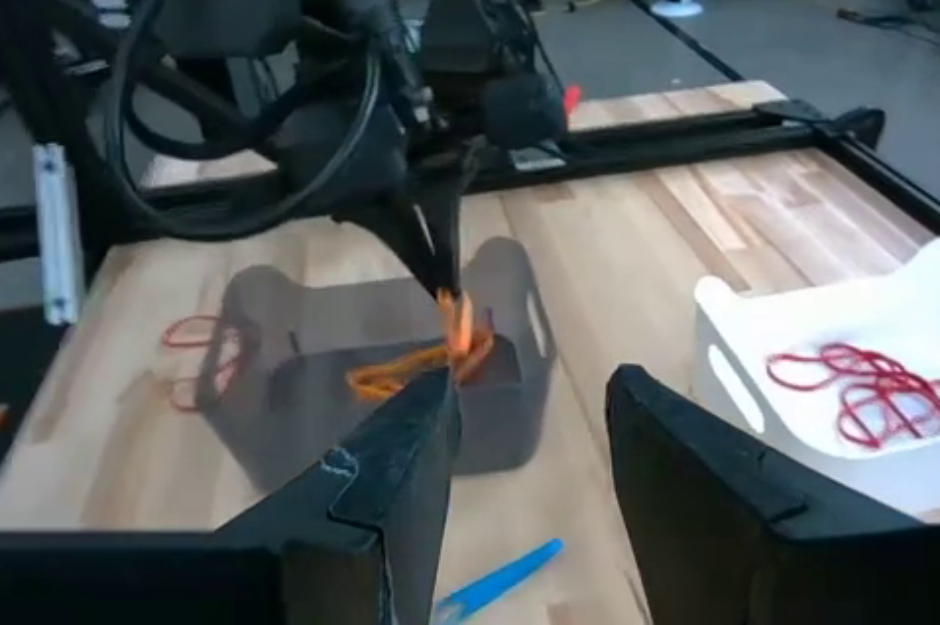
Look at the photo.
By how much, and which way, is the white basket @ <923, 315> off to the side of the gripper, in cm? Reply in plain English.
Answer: Seen from the wrist camera, the white basket @ <923, 315> is offset from the fingertips by 28.7 centimeters right.
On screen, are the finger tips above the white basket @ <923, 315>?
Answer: No.
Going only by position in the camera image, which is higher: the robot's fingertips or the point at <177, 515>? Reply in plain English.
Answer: In the camera image, the robot's fingertips appear higher than the point at <177, 515>.
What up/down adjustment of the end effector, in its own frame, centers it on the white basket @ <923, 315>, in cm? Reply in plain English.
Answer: The up/down offset of the white basket @ <923, 315> from the tool axis, in the end effector's frame, is 11.1 centimeters down.
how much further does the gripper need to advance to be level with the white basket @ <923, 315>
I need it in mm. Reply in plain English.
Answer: Counting only the direction the gripper points, the white basket @ <923, 315> is ahead of the jaw tips by 301 millimeters.
